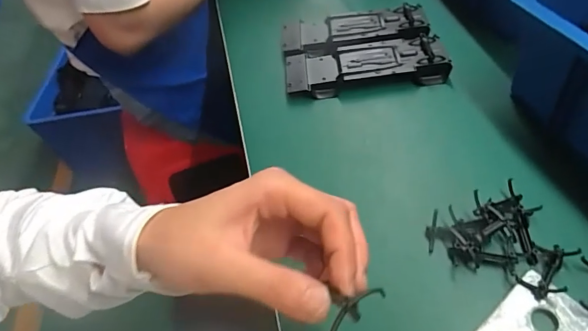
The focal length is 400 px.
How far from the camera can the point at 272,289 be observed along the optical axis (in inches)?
8.12

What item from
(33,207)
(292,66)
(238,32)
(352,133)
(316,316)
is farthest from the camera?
(238,32)

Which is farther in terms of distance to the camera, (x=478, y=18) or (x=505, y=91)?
(x=478, y=18)

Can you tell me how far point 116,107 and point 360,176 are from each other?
3.561 ft

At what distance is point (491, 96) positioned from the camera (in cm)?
43.9

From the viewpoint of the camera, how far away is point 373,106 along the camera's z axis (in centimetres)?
45.5

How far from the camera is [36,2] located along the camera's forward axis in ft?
2.079

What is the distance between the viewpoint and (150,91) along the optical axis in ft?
2.412

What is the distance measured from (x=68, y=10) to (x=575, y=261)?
0.717 m

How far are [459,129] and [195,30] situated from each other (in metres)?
0.492

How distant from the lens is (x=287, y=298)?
20.4cm

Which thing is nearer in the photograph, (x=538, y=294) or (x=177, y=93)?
(x=538, y=294)

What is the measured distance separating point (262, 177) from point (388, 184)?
0.607 feet

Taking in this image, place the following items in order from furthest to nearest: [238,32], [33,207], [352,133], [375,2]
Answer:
[238,32]
[375,2]
[352,133]
[33,207]

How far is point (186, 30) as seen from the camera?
70.8 cm

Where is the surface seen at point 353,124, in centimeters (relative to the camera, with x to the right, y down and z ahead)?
(6.7, -4.6, 44.5)

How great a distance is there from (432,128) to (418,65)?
8.6cm

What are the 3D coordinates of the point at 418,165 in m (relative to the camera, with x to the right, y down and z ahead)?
(0.126, 0.000, 0.397)

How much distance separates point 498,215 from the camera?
32.0 centimetres

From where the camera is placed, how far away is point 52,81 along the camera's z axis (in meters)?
1.467

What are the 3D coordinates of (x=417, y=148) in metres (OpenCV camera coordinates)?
(0.129, -0.018, 0.410)

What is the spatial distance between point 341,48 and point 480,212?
27.8cm

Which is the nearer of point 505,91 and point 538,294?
point 538,294
